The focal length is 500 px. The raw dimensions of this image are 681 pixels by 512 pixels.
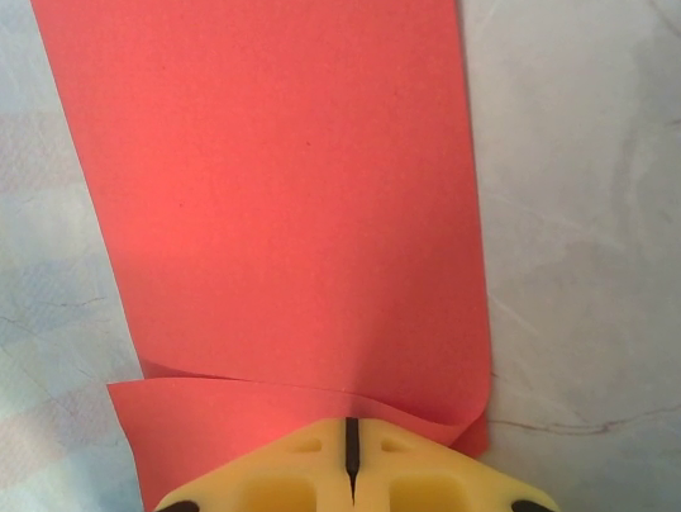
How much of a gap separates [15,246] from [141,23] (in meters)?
0.11

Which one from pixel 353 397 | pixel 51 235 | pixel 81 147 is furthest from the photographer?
pixel 51 235

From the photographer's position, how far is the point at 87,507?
0.19m

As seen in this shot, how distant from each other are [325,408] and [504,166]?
0.06 metres

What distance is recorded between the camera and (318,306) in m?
0.09

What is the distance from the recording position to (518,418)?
0.07m

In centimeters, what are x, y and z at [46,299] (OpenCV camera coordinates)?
(-9.8, 1.5, 16.6)

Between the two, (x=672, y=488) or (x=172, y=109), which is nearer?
(x=672, y=488)

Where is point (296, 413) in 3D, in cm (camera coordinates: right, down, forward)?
(-0.9, 3.3, 10.3)

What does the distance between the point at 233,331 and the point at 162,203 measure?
0.109ft

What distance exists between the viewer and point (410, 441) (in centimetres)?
7.9

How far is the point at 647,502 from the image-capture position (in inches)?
2.60

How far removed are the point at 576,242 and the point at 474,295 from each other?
0.02 meters

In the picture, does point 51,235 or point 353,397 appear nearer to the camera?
point 353,397

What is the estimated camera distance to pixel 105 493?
0.18 metres

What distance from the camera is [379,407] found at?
0.09 metres

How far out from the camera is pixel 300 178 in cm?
8.7

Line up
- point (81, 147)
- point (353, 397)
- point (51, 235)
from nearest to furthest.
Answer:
point (353, 397), point (81, 147), point (51, 235)

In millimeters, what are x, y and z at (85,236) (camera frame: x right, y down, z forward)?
(-71, -5, 139)

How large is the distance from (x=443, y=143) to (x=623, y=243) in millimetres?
27

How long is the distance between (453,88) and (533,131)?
1.2 cm

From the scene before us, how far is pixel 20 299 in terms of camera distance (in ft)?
0.59
